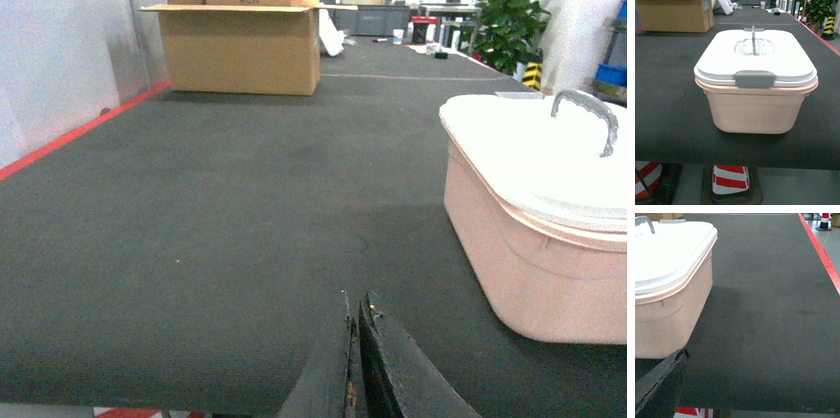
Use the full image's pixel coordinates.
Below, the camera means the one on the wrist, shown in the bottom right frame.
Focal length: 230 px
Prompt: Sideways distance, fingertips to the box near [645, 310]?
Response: left 16 centimetres

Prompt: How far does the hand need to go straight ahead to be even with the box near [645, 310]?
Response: 18 centimetres

